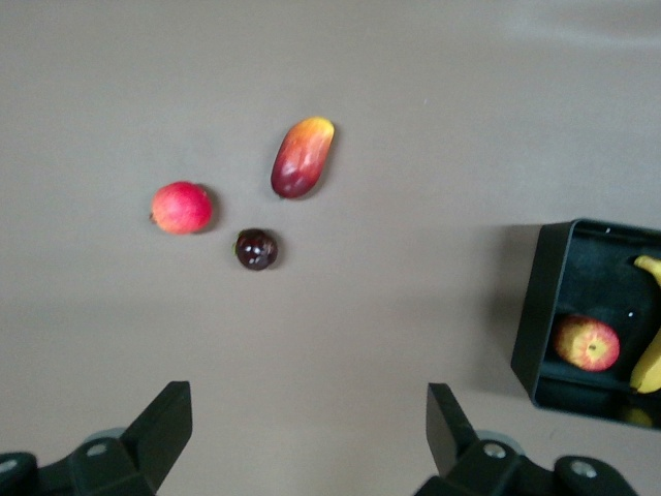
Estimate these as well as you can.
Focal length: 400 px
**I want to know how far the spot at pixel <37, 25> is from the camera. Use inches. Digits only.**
23.5

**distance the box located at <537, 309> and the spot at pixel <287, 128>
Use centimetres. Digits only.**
42.7

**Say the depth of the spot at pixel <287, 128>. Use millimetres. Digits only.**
583

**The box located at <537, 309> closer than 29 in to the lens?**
yes

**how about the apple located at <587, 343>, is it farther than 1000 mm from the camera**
no

